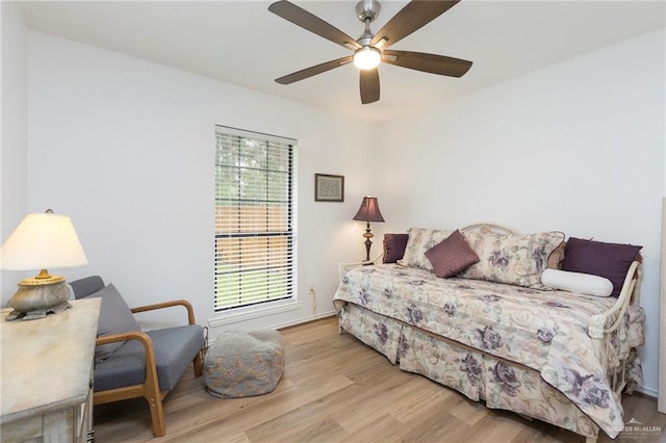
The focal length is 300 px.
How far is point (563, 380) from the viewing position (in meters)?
1.58

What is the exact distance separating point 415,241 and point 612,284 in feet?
5.34

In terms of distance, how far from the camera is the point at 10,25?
1.79 meters

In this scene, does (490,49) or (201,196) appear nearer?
(490,49)

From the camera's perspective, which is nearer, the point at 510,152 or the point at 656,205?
the point at 656,205

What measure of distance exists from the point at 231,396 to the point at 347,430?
33.6 inches

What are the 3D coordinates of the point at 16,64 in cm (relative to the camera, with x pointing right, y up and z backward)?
(-198, 98, -188)

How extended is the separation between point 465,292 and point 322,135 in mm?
2457

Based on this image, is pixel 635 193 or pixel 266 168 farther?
pixel 266 168

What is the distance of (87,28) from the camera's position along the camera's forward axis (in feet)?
7.04

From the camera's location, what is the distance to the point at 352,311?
121 inches

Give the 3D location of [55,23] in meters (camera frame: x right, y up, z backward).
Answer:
(-1.92, 1.38, -2.09)

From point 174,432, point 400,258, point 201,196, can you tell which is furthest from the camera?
point 400,258

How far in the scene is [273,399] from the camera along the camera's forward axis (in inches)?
82.5

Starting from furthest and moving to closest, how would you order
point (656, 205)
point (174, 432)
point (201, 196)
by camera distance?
point (201, 196) > point (656, 205) > point (174, 432)

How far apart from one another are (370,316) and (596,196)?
6.94 feet

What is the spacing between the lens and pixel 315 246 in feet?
12.1

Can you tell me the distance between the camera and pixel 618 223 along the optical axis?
2.29 meters

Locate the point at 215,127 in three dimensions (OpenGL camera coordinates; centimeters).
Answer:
(-115, 93, -296)

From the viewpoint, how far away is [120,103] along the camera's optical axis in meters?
2.47

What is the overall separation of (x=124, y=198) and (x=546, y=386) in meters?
3.25

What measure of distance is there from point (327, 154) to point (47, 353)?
317 cm

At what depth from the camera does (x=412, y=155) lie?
384 centimetres
